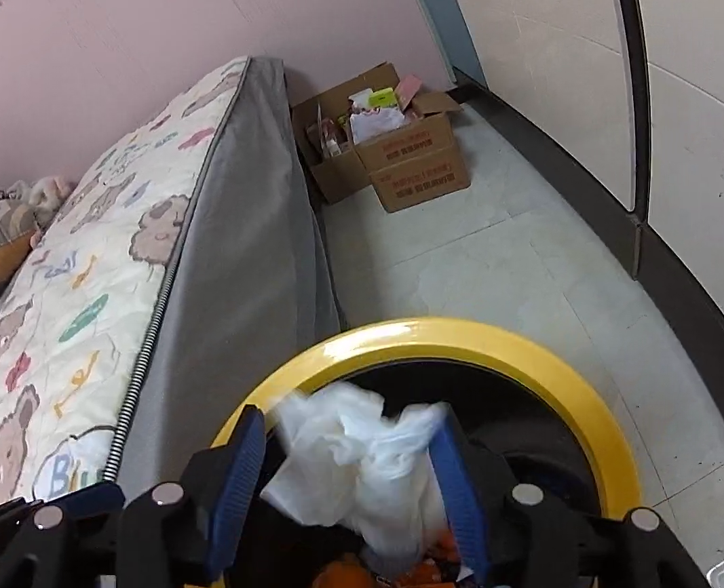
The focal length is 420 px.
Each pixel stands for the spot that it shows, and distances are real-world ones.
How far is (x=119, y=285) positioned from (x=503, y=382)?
1.481ft

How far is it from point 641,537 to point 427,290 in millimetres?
981

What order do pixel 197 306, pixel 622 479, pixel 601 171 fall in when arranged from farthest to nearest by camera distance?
pixel 601 171 > pixel 197 306 > pixel 622 479

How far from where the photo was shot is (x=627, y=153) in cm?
60.0

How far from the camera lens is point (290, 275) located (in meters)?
0.667

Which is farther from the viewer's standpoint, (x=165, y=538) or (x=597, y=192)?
(x=597, y=192)

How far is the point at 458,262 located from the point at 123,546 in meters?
1.044

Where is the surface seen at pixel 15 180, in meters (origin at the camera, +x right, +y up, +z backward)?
(-1.667, 0.574, -1.444)

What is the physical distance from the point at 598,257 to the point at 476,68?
29.47 inches

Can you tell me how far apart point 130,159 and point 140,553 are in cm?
128.0

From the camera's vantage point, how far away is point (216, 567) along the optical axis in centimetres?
6.7

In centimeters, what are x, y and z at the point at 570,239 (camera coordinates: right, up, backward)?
(52.6, 14.1, -95.4)

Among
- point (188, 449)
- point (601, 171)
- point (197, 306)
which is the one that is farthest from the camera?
point (601, 171)

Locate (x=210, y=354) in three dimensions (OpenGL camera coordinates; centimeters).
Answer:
(-15.6, -6.2, -40.7)

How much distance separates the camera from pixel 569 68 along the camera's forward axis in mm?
644

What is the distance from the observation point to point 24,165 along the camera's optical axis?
1.411 m

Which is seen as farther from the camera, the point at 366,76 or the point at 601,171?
the point at 366,76

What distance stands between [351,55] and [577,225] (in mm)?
1061

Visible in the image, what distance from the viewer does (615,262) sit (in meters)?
0.858

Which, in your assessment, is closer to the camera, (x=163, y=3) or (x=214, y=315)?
(x=214, y=315)

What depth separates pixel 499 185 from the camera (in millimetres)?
1188

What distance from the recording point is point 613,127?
0.610 meters

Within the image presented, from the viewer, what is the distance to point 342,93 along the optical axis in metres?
1.508
